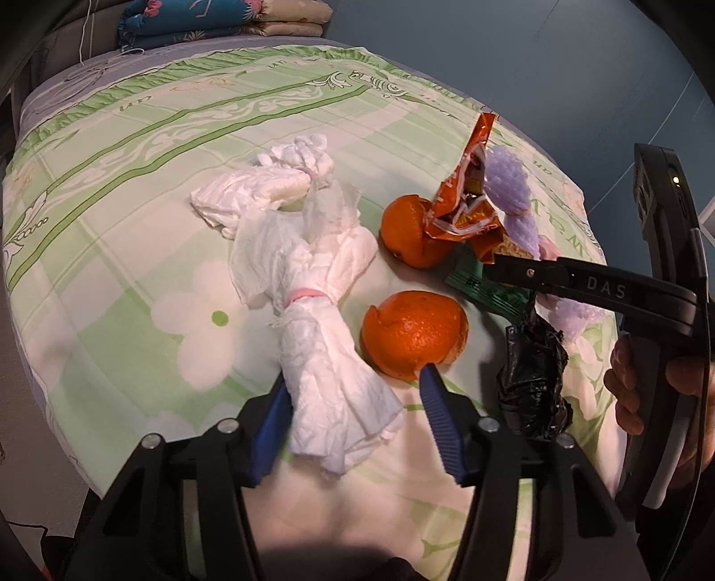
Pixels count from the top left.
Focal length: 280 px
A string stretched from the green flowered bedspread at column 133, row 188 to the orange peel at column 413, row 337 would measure 23.0 centimetres.
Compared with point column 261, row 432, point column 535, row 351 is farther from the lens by 6.2 centimetres.
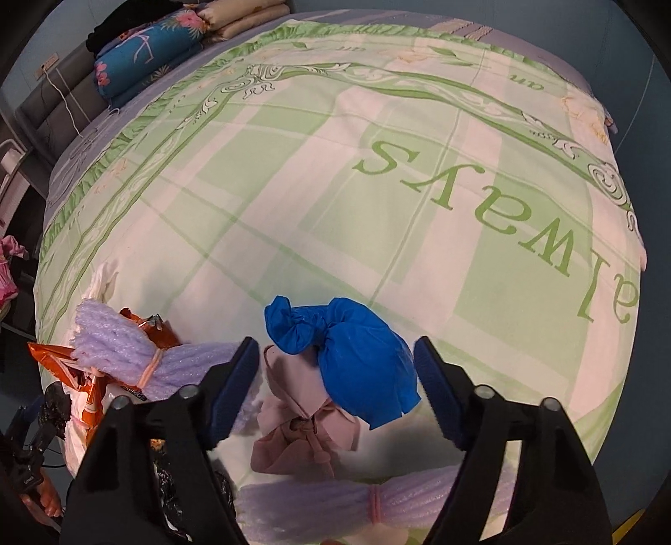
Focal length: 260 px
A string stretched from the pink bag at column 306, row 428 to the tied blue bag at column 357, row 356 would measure 6.0 centimetres.
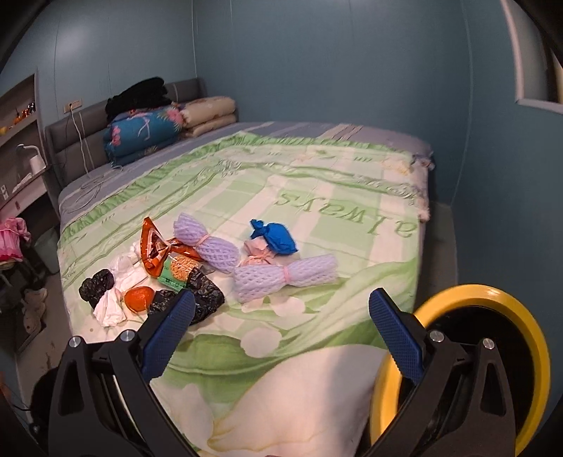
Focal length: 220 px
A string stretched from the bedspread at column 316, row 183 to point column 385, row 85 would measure 123.0 centimetres.
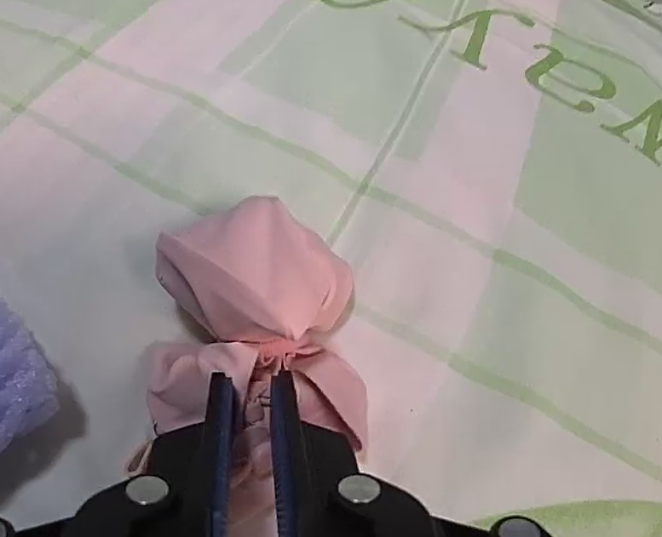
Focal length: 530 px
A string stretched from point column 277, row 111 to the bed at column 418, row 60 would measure 7.5 centimetres.
